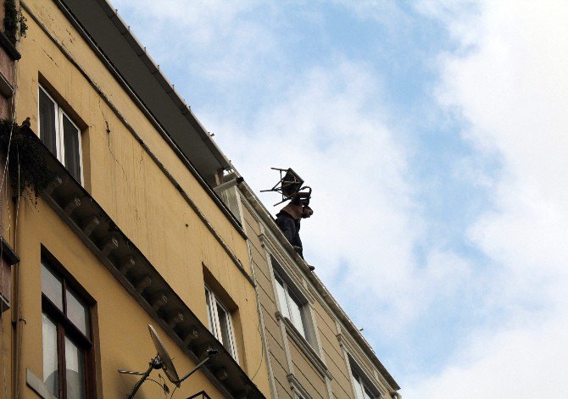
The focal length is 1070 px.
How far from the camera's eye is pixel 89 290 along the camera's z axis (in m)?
13.5

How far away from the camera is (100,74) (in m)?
17.5

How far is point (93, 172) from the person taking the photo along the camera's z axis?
1552 centimetres

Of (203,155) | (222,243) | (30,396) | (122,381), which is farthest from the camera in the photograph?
(203,155)

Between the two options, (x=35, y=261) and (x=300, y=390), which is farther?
(x=300, y=390)

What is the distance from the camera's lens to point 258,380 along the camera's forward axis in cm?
1817

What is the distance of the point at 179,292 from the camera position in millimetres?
16797

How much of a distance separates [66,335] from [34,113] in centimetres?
329

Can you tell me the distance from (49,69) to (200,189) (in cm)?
556

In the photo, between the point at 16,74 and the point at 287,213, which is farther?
the point at 287,213

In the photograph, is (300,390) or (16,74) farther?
(300,390)

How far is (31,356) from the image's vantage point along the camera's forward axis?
442 inches

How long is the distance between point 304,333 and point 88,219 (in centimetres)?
1009

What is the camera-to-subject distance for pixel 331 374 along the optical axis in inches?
898

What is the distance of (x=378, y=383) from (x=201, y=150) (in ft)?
24.2

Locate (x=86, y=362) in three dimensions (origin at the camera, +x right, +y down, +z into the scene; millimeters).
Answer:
(-2357, 1956, 12742)

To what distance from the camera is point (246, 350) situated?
61.1 ft

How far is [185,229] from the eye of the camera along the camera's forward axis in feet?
60.7

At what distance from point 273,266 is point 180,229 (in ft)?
16.9

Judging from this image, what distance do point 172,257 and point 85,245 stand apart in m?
3.34

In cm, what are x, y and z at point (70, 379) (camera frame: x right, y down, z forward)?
(-244, 207, 1221)

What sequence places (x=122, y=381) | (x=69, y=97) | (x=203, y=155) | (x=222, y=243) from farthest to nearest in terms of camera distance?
(x=203, y=155) → (x=222, y=243) → (x=69, y=97) → (x=122, y=381)

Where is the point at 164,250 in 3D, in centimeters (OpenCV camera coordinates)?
(-191, 82, 1708)
